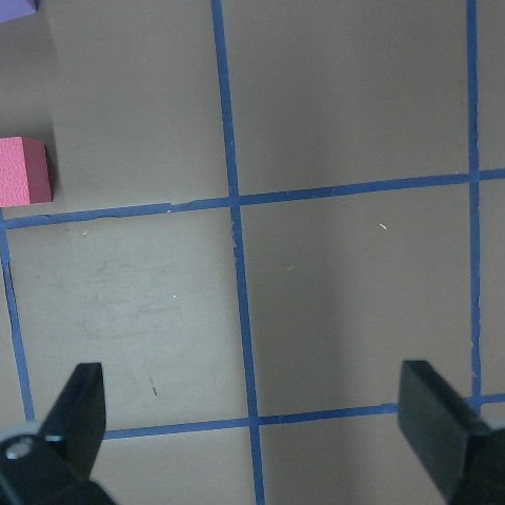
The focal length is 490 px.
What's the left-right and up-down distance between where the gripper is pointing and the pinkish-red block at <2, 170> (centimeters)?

left 20.5 cm, up 5.1 cm

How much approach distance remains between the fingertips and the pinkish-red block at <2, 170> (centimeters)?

28.5 cm

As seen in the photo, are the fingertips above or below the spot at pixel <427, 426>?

above

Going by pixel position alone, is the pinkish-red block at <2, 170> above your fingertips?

yes

